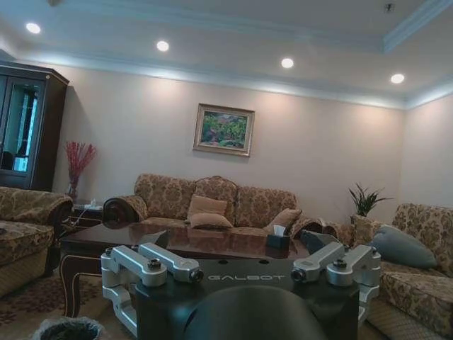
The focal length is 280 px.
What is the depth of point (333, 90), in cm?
395.6
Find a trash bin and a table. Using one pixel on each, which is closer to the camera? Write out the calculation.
Trash bin: at (67, 329), depth ≈ 116.0 cm
Table: at (178, 240), depth ≈ 188.3 cm
Compare the depths: 116.0 < 188.3
Answer: trash bin
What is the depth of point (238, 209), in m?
3.492
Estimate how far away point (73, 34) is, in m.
3.325
